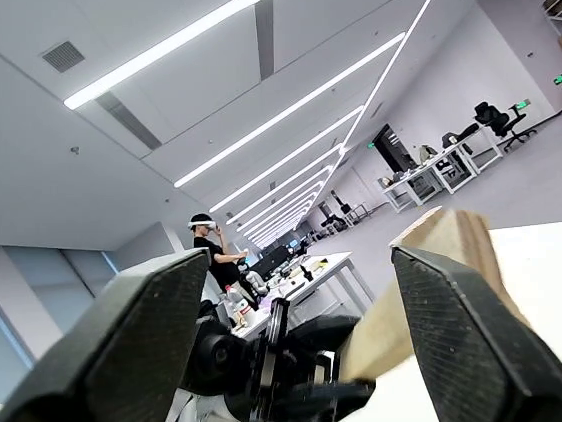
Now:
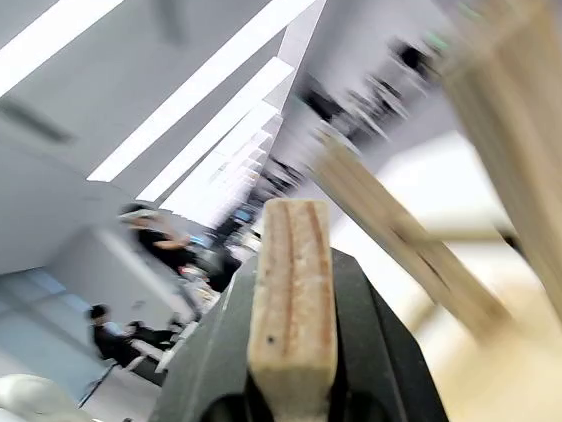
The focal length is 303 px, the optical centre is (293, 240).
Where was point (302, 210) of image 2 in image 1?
moved
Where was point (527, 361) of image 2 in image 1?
out of view
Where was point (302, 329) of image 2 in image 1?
moved
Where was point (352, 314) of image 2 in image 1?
on the gripper
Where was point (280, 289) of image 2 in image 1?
moved
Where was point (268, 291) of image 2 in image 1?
moved
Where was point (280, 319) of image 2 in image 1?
moved
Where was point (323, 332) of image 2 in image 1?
moved
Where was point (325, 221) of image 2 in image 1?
moved
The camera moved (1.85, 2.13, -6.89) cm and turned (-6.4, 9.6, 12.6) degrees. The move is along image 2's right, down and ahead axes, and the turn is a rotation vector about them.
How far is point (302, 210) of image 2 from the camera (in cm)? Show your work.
In image 1: it moved, so can't triangulate
Depth ~ 7.6 cm
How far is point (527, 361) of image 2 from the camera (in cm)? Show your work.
In image 1: out of view, so can't triangulate
Depth ~ 22.4 cm
